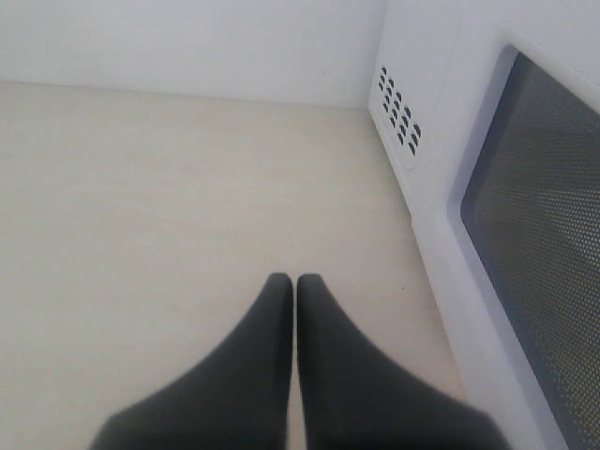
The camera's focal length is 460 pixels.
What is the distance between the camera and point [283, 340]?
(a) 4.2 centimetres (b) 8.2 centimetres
b

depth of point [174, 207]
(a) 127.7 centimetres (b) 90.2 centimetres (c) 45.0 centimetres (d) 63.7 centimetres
c

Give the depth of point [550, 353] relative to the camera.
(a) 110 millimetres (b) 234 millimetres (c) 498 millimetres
b

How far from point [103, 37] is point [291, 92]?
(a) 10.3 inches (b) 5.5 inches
a

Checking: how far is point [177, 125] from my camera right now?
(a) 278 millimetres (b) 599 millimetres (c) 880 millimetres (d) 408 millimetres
b

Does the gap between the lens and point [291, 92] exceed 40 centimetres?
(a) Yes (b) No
a

